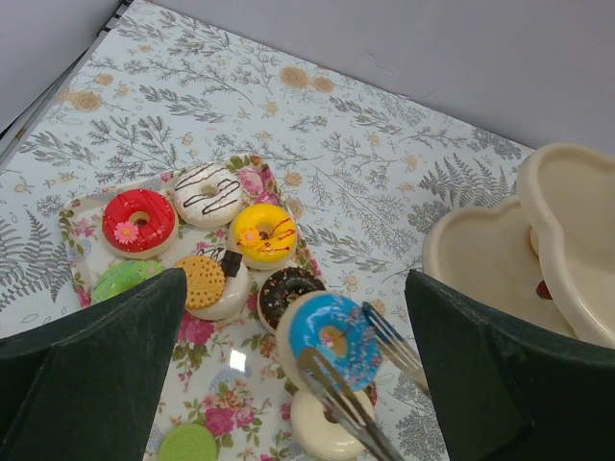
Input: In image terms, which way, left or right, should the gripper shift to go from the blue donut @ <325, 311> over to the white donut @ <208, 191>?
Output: Left.
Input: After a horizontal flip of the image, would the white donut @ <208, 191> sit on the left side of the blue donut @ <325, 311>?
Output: No.
